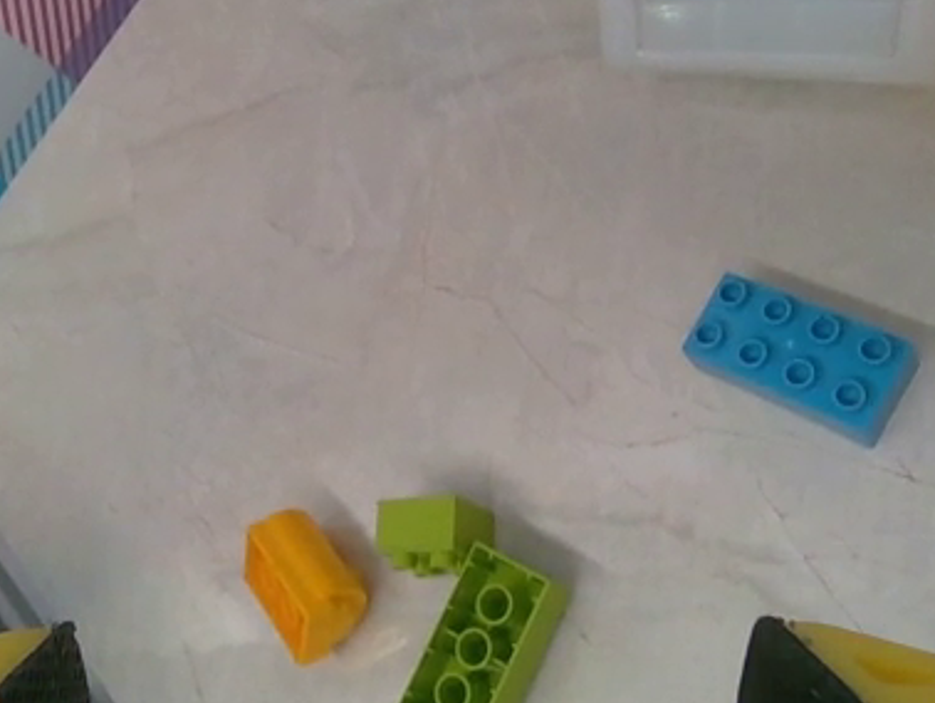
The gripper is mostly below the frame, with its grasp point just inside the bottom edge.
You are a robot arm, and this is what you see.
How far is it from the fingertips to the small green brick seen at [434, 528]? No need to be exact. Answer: 25 centimeters
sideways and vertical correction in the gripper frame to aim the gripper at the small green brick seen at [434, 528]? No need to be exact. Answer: 1 centimeter right / 14 centimeters down
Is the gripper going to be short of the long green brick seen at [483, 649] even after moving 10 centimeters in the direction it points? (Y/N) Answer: Y
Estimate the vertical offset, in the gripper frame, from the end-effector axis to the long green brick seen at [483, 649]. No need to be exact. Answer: 18 centimeters down
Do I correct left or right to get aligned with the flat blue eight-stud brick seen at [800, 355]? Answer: Right
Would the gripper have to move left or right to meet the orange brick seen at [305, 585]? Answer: Left
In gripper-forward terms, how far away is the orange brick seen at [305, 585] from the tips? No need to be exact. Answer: 20 centimeters
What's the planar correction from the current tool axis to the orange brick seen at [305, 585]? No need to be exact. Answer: 4 centimeters left / 17 centimeters down
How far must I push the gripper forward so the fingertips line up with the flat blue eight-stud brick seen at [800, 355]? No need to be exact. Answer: 20 centimeters
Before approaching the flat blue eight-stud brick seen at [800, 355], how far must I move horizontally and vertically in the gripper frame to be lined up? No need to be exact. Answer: 12 centimeters right / 7 centimeters down
